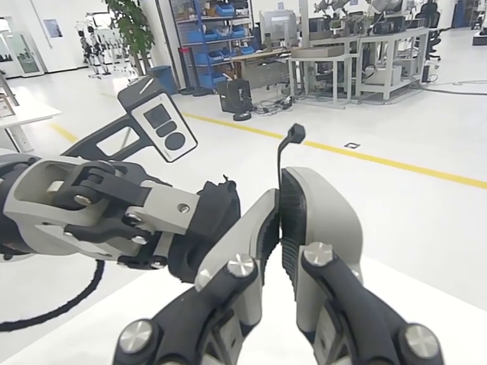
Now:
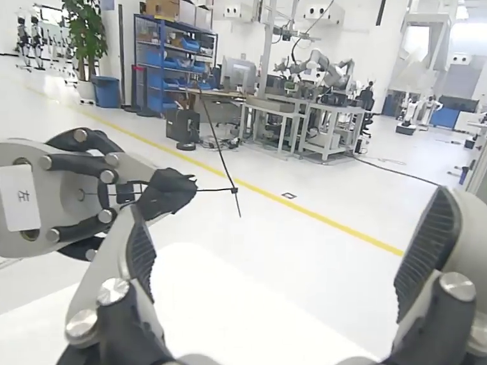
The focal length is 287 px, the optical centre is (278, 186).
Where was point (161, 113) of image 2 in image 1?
[213, 89]
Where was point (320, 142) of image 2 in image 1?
[379, 80]
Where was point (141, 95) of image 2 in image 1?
[192, 76]
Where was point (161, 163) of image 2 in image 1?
[222, 137]
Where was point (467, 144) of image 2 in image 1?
out of view
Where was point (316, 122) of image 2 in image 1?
[371, 58]
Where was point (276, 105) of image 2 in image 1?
[323, 51]
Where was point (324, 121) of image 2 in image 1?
[381, 55]
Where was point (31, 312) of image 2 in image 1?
[143, 284]
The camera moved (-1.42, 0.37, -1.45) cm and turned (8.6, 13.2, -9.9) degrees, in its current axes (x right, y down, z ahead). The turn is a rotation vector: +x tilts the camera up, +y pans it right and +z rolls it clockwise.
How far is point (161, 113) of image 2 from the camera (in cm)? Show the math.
Match in image 1: (213, 89)
Lens distortion: small
Corrected for the turn = (213, 89) rotated by (-8.6, -13.2, 9.9) degrees = (158, 114)
Parallax in x = 158 − 161 = -3 px, too small to triangulate
Depth ≈ 510.4 cm
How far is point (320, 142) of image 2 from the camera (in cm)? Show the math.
Match in image 1: (379, 80)
Lens distortion: small
Corrected for the turn = (379, 80) rotated by (-8.6, -13.2, 9.9) degrees = (318, 143)
Parallax in x = 318 − 320 = -2 px, too small to triangulate
Depth ≈ 421.4 cm
